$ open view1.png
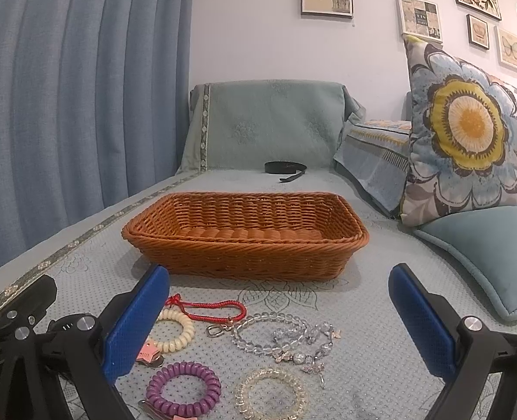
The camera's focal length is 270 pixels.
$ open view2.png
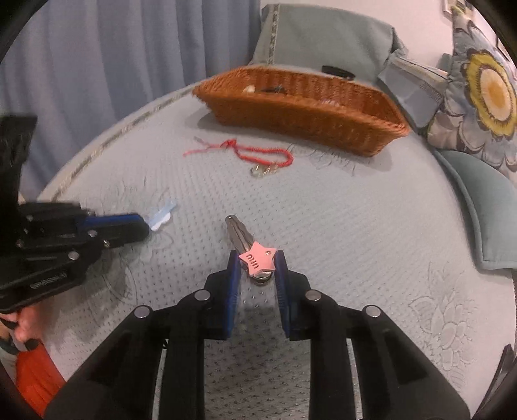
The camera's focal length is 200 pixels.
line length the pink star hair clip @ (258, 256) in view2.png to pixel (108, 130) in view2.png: 487 mm
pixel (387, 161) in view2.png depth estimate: 232 mm
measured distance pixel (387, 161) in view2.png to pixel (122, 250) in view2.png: 332 mm
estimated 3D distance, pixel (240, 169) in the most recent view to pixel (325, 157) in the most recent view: 101 mm
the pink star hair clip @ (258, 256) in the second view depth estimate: 119 mm
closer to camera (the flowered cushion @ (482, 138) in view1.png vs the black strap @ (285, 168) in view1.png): the flowered cushion
